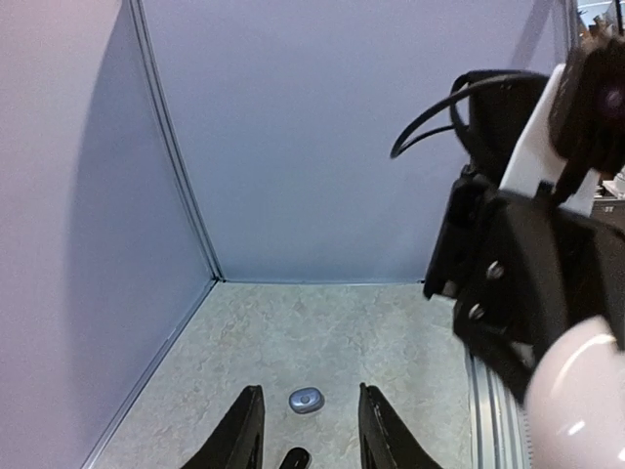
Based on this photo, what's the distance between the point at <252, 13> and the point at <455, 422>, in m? 0.938 m
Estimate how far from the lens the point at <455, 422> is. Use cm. 47.8 cm
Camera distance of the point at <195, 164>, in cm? 89.6 cm
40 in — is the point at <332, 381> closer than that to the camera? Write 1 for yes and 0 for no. 1
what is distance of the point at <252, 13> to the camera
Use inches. 25.6 in
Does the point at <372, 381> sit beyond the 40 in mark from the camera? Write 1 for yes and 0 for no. 0
